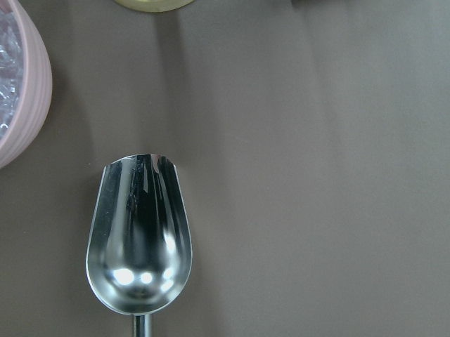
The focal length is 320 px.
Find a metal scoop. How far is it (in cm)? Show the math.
Location: (138, 239)
Endpoints: (88, 245), (191, 245)
Apparent span = 191 - 88 = 103 px
Actual span: about 9.6 cm
Distance = focal length * actual span / apparent span = 320 * 9.6 / 103 = 29.8 cm
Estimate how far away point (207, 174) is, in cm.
33.6
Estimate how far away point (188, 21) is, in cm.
33.4
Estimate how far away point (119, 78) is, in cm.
33.6
